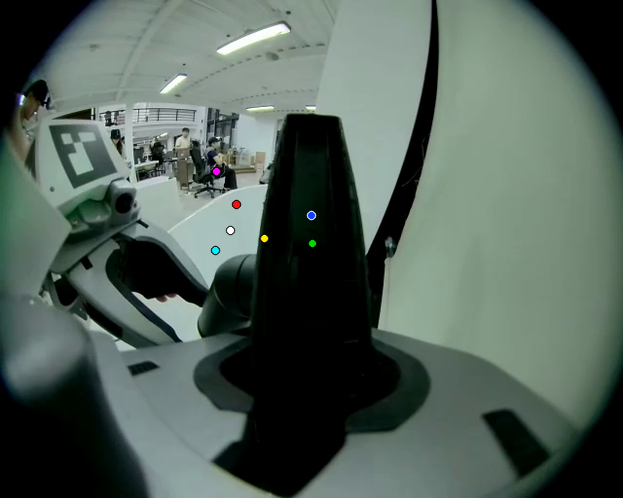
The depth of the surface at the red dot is 37 inches.
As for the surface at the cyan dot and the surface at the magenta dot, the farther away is the surface at the magenta dot.
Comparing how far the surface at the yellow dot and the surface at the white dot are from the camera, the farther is the surface at the white dot.
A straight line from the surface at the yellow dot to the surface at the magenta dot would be 118 inches long.
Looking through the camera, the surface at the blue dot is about 3 inches away.
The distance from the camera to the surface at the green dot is 3 inches.
